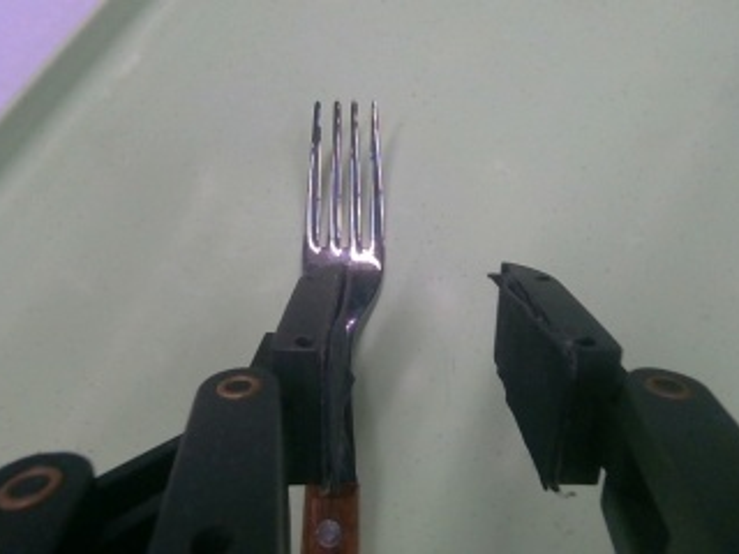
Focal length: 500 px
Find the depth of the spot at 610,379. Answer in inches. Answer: Around 2.9 inches
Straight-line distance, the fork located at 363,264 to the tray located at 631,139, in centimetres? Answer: Around 9.7 centimetres
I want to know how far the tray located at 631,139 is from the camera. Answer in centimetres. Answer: Around 16.2 centimetres
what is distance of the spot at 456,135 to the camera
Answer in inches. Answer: Around 6.4 inches
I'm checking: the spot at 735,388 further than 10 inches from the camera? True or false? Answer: False
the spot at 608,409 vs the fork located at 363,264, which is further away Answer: The fork located at 363,264
